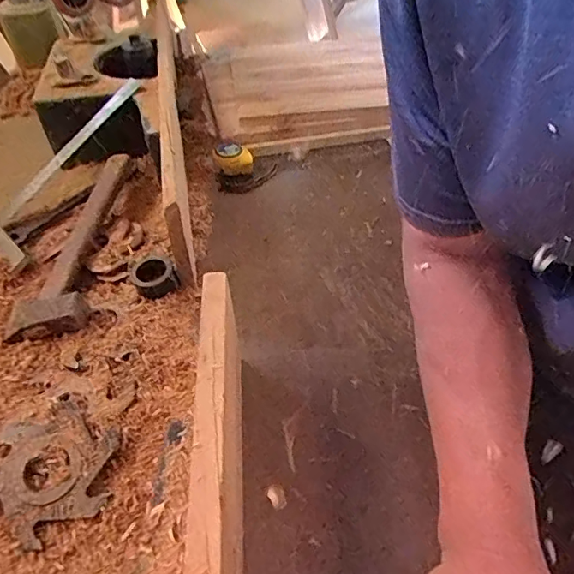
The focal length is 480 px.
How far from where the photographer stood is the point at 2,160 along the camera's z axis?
0.766 metres

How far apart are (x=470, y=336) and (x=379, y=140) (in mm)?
477

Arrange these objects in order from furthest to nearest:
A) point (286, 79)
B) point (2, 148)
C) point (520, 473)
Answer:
point (286, 79) → point (2, 148) → point (520, 473)

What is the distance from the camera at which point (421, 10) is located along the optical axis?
252 mm

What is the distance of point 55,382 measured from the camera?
0.462 metres

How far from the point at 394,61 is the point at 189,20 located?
89.61 inches

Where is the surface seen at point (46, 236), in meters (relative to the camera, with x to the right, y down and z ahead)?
(-0.308, -0.065, 0.612)

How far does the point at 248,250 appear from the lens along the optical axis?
60.6 cm

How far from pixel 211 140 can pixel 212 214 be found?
200 millimetres

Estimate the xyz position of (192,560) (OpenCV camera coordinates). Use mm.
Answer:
(-49, 143, 250)

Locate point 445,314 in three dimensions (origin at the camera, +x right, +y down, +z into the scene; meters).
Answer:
(0.123, 0.022, 0.371)

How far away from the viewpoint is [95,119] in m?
0.637

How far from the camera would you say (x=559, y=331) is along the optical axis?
0.371 m

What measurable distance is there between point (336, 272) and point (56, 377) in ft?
1.057

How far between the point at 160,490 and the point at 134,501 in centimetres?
13.2

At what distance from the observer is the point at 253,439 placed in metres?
0.423

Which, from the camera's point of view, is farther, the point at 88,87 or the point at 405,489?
the point at 88,87

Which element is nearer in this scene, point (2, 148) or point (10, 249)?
point (10, 249)

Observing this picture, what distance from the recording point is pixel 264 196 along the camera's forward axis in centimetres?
70.2

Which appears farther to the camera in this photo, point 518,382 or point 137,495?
point 137,495

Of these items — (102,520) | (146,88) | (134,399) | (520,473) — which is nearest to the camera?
(520,473)

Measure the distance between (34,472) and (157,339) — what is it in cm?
16.0

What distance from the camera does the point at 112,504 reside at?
1.263 feet
